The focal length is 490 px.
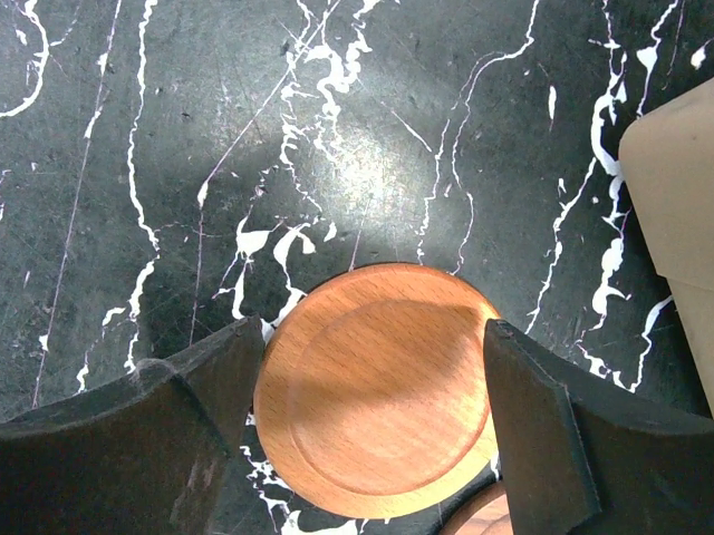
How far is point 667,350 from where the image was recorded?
0.598ft

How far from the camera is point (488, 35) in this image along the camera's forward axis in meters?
0.150

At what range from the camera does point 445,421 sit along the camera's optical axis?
0.165 metres

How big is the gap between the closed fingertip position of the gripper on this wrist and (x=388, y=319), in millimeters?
9

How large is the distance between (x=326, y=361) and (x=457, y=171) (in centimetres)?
7.5

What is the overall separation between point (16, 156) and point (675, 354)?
23.4 cm

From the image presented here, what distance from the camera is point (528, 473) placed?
9.8 centimetres

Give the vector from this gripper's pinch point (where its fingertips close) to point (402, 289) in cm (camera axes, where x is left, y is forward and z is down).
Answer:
(-1.1, 0.5, -1.2)

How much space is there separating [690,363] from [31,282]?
0.234 metres

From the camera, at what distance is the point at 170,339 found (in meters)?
0.153

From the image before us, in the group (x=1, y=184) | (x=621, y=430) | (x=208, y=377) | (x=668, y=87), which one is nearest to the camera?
(x=621, y=430)

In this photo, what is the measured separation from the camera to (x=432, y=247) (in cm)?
16.0

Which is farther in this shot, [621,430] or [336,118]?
[336,118]

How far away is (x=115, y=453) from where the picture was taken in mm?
73

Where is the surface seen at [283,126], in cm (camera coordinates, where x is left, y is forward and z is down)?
(2.1, 14.6, -4.2)

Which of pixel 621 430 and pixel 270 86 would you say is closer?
pixel 621 430

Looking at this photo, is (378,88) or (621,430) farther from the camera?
(378,88)

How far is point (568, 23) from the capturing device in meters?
0.153

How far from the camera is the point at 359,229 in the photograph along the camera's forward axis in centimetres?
15.5

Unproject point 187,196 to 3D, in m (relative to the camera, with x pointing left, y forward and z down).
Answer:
(0.049, 0.146, -0.021)

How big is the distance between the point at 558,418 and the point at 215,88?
0.406 feet

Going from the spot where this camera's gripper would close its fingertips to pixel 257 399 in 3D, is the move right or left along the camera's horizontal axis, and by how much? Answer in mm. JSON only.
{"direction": "left", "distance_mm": 35}

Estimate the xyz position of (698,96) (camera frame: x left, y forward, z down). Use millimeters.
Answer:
(-102, 136, -51)

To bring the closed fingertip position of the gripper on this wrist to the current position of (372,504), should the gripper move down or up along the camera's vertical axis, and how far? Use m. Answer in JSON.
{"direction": "down", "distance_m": 0.063}

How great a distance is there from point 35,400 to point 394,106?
0.140 meters

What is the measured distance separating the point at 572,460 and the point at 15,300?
15.0 centimetres

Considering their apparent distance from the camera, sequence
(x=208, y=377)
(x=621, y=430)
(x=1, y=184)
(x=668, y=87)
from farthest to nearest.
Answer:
1. (x=668, y=87)
2. (x=1, y=184)
3. (x=208, y=377)
4. (x=621, y=430)
